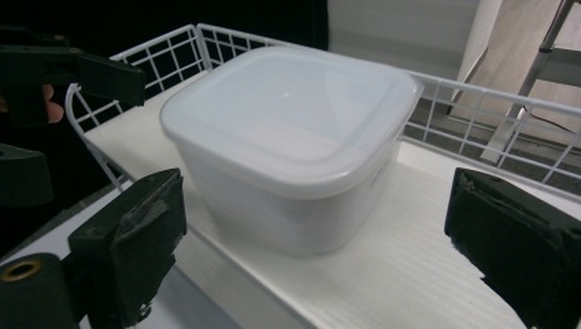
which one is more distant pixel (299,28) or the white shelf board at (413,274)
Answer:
pixel (299,28)
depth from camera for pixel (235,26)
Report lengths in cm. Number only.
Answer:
119.9
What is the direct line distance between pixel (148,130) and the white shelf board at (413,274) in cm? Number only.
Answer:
23.9
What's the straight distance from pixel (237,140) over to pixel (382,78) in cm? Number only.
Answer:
9.3
